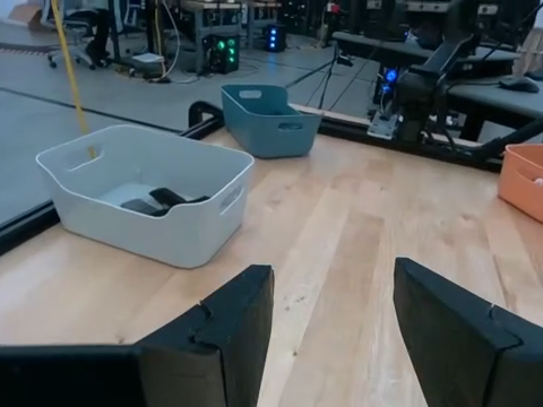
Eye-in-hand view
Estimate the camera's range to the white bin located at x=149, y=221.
348 millimetres
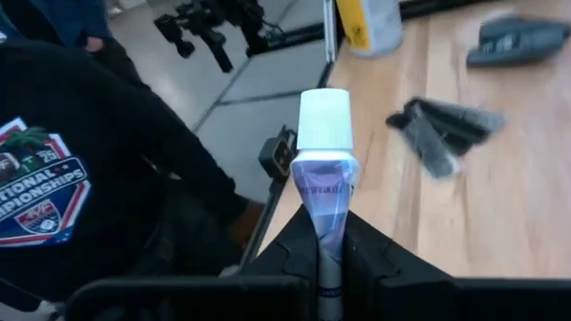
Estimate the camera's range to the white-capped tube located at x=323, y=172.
84 millimetres
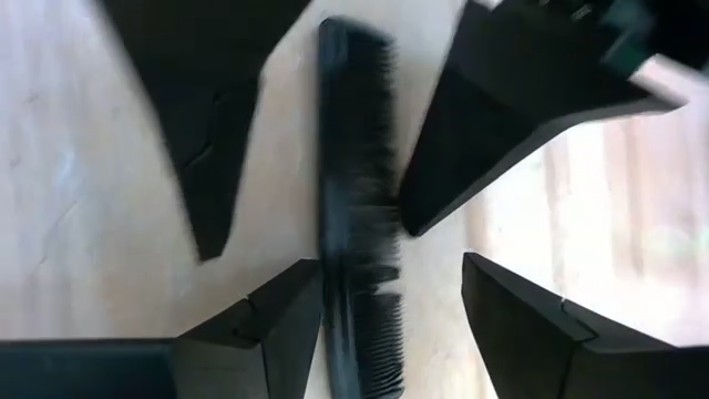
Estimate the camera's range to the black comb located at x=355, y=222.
111 millimetres
